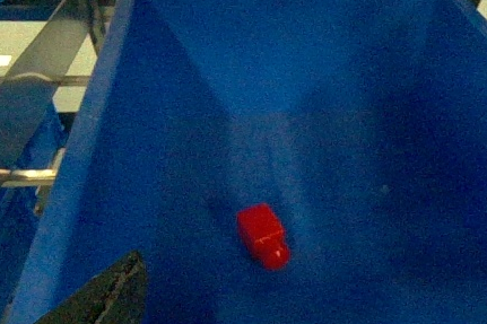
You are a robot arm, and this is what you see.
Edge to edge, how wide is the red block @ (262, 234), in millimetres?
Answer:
39 millimetres
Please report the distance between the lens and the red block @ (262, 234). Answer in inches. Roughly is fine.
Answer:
16 inches
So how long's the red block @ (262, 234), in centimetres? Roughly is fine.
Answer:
6 centimetres
